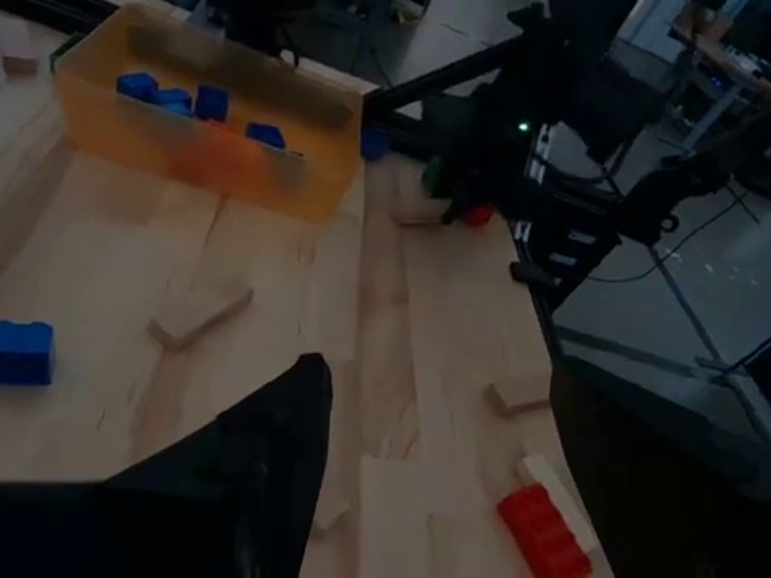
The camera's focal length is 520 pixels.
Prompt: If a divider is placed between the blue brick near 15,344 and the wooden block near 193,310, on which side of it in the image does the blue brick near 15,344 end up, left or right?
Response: left

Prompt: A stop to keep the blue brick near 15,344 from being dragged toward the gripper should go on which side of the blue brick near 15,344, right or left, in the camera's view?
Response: right

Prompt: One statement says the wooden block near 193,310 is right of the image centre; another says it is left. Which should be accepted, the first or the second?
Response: the second

